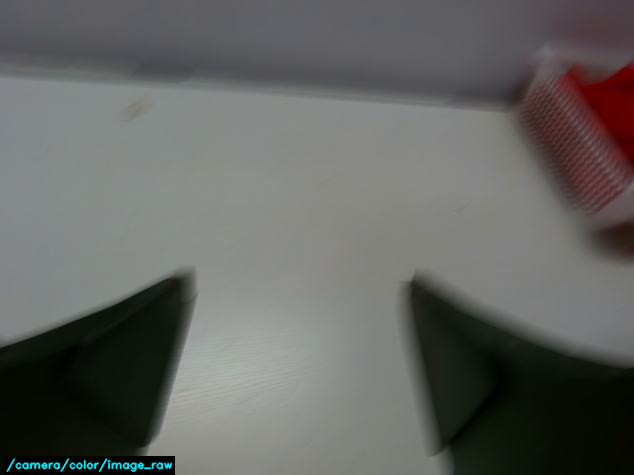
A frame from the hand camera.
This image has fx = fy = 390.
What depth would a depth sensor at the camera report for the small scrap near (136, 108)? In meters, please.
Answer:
0.495
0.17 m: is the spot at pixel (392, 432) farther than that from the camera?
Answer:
Yes
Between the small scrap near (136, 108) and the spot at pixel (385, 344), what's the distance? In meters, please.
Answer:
0.423
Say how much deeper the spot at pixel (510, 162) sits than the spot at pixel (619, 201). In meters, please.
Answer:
0.096
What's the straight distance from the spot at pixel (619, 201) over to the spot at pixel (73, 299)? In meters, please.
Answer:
0.702
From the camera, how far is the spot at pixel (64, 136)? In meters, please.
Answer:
0.448
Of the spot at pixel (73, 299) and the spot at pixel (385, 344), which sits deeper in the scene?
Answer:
spot at pixel (385, 344)
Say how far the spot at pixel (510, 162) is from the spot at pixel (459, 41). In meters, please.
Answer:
0.215
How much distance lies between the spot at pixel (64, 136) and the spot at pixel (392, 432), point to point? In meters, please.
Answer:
0.486
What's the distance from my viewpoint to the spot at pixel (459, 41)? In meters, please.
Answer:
0.616
